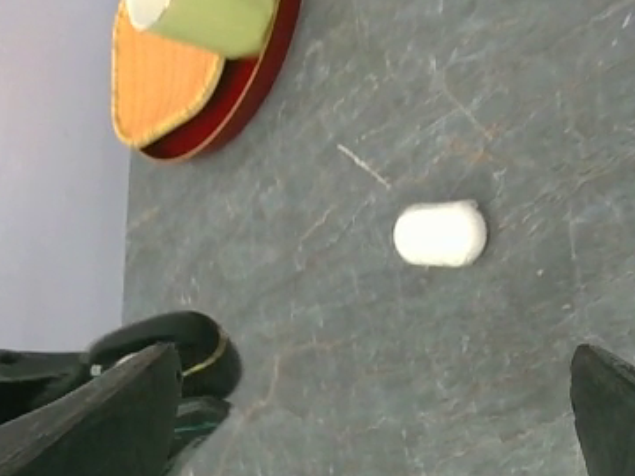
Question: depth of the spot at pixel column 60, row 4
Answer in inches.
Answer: 33.6

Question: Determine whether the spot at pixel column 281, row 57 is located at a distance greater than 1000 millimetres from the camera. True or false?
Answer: False

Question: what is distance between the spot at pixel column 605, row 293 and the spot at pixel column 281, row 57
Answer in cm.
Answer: 35.6

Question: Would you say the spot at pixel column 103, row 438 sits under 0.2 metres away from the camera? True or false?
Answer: True

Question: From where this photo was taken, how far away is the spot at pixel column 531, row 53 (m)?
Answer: 0.414

